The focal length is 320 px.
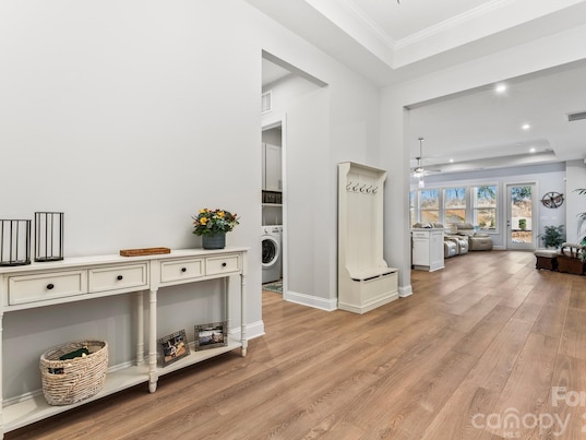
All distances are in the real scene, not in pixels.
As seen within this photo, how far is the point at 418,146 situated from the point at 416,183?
169 inches

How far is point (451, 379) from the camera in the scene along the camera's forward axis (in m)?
2.02

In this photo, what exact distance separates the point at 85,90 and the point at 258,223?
1533 mm

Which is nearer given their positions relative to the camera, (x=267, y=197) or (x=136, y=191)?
(x=136, y=191)

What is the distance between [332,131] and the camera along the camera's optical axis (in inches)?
147

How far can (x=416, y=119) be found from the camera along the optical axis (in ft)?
20.7

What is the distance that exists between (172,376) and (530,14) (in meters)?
4.33

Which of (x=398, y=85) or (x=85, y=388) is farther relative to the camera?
(x=398, y=85)

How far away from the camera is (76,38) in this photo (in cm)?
196

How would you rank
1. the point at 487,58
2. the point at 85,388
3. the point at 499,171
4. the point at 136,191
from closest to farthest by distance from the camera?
1. the point at 85,388
2. the point at 136,191
3. the point at 487,58
4. the point at 499,171

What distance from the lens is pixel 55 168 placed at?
189 cm

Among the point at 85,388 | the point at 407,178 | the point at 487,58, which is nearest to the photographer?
the point at 85,388

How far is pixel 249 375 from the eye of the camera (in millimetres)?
2203

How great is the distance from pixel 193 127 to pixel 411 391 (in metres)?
2.36

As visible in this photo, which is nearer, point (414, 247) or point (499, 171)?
point (414, 247)

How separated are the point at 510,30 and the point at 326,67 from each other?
189 cm

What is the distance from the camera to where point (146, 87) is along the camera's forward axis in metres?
2.24

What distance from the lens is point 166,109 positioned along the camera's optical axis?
233 cm

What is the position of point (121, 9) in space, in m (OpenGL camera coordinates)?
(-1.10, 1.36, -2.14)

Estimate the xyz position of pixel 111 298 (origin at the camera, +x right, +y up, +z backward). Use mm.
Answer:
(-1142, -499, -2118)

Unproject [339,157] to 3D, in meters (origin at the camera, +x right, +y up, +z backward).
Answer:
(0.58, 0.76, -3.84)

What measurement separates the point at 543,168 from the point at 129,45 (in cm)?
1183

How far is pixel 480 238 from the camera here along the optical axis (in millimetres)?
9882
